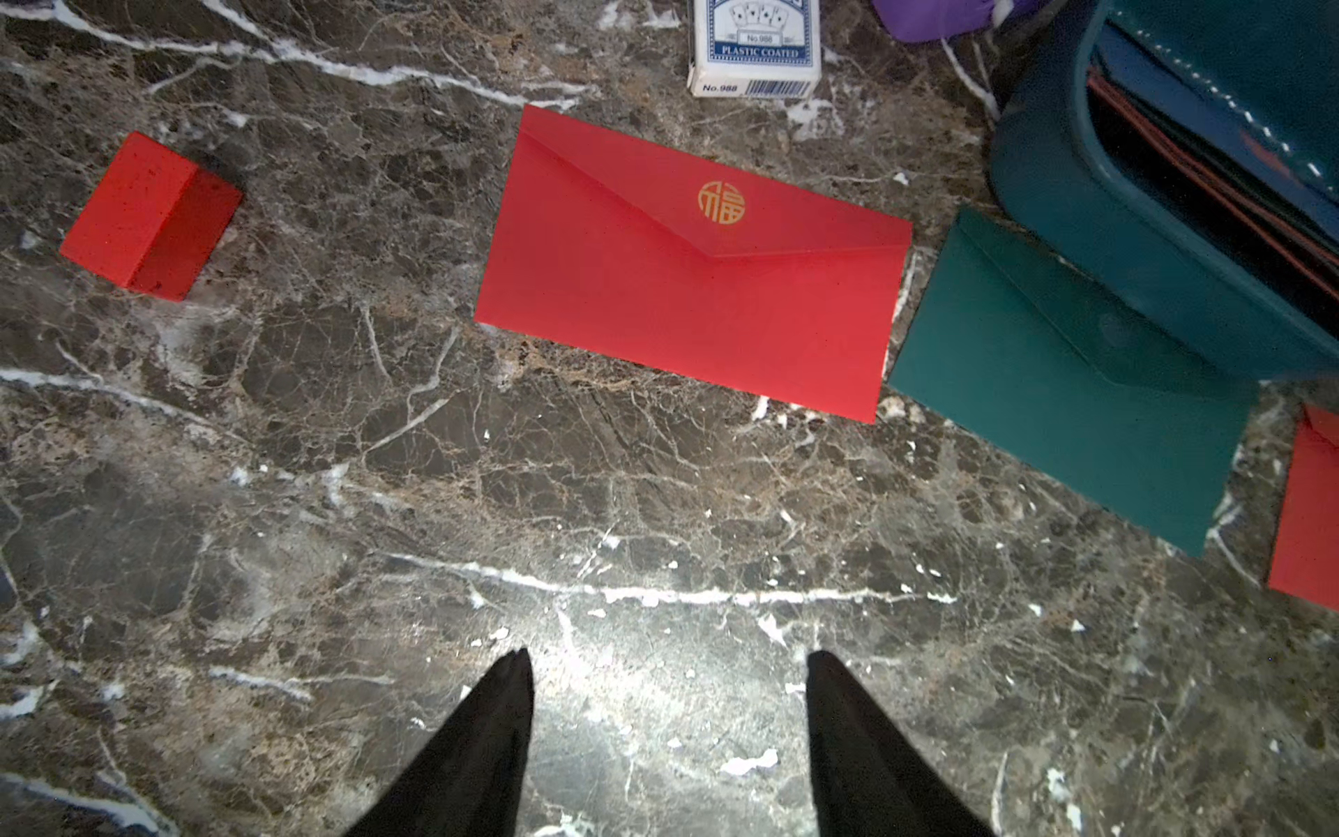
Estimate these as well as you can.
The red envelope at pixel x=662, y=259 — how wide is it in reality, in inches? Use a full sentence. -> Width-wise, the red envelope at pixel x=662, y=259 comes in at 4.3 inches.
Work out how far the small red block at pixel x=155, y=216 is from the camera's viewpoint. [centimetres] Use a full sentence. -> Along the camera's viewing axis, the small red block at pixel x=155, y=216 is 19.9 centimetres out.
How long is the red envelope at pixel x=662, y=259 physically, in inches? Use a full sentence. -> At its longest, the red envelope at pixel x=662, y=259 measures roughly 8.6 inches.
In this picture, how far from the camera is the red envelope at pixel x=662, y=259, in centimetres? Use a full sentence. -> The range from the camera to the red envelope at pixel x=662, y=259 is 25.1 centimetres.
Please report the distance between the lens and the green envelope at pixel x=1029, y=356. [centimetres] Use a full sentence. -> The distance between the lens and the green envelope at pixel x=1029, y=356 is 27.3 centimetres.
